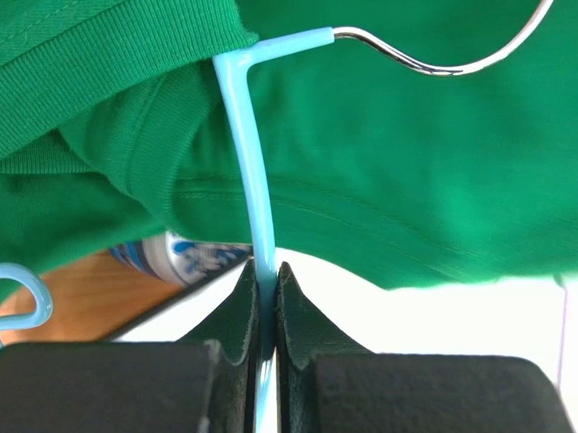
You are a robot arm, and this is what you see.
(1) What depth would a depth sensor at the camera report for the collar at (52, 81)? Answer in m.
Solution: Approx. 0.098 metres.
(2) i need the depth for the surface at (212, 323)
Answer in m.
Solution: Approx. 0.088 metres.
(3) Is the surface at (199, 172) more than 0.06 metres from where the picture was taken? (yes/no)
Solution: Yes.
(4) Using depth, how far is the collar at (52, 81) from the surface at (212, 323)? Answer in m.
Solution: Approx. 0.074 metres.
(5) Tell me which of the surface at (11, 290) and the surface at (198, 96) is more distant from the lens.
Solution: The surface at (11, 290).
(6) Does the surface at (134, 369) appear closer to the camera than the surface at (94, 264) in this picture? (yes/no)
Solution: Yes.
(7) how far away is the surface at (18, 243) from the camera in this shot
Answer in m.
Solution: Approx. 0.171 metres.
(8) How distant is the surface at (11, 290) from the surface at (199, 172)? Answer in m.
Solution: Approx. 0.119 metres.
